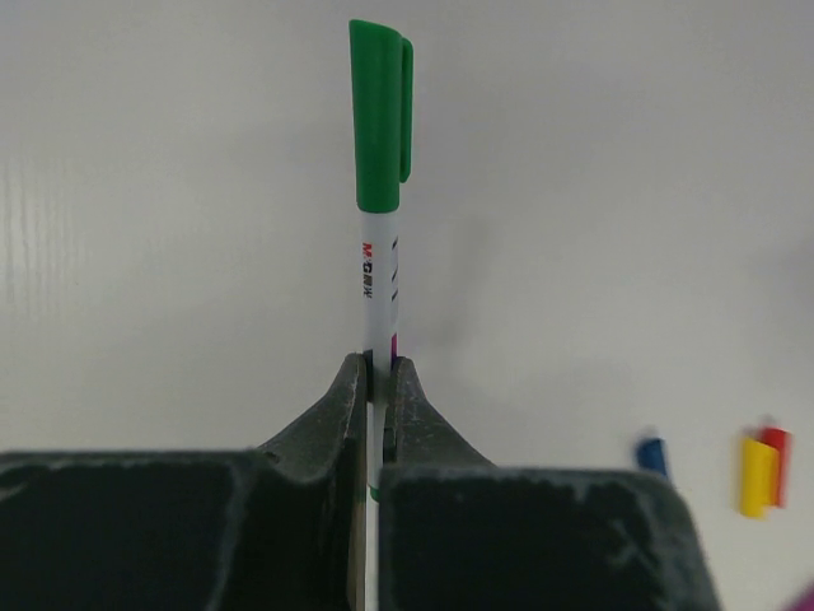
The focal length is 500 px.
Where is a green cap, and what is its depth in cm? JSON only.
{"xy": [379, 51], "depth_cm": 10.5}
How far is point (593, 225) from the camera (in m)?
0.25
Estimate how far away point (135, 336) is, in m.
0.19
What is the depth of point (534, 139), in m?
0.24
